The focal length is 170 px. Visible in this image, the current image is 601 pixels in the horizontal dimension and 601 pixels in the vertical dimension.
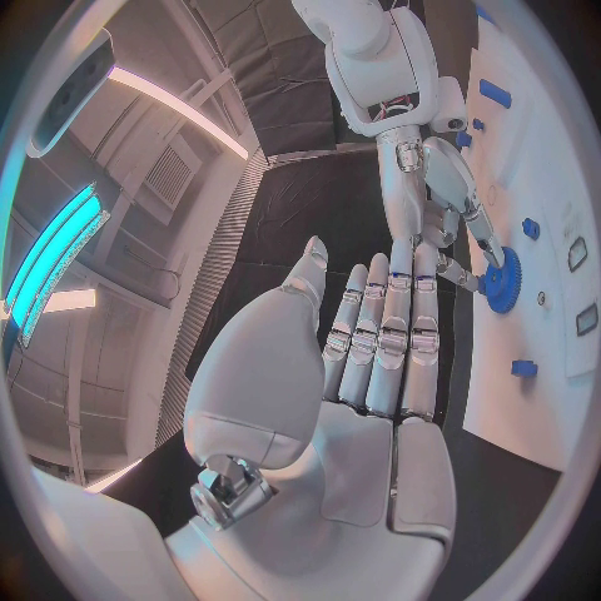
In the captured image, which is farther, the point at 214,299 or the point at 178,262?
the point at 178,262

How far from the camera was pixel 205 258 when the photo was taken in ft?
4.496

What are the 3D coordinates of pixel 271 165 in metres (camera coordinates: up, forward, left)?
(0.934, 1.279, 0.277)

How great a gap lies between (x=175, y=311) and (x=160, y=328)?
0.307m

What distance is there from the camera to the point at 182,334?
4.107ft

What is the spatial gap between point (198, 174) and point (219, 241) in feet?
4.128

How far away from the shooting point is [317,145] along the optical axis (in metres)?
1.053

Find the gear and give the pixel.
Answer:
[505,278]

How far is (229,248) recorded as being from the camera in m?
1.241

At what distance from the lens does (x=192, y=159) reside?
5.381ft

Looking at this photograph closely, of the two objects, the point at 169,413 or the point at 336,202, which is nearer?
the point at 336,202

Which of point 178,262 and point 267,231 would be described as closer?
point 267,231

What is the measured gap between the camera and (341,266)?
77.7cm

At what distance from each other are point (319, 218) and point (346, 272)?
12.64 inches

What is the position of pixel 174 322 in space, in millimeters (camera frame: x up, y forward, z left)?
(-162, 1371, 1244)

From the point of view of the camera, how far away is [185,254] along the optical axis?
1.566m

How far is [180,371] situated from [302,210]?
4.426 feet

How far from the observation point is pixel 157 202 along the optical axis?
1451mm
